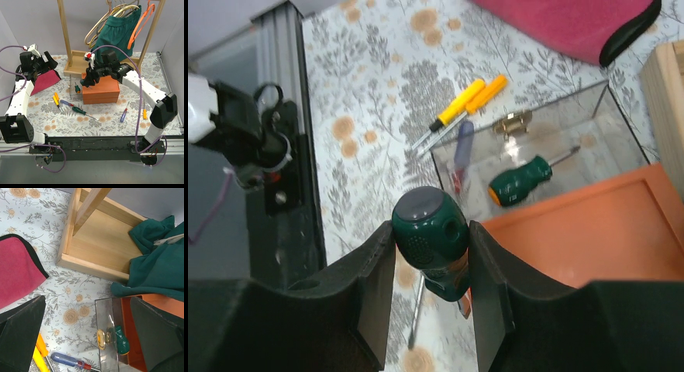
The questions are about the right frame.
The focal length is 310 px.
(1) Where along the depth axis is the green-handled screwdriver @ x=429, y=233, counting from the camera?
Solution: about 5.0 inches
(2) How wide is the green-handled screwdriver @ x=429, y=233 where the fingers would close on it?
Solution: about 1.3 inches
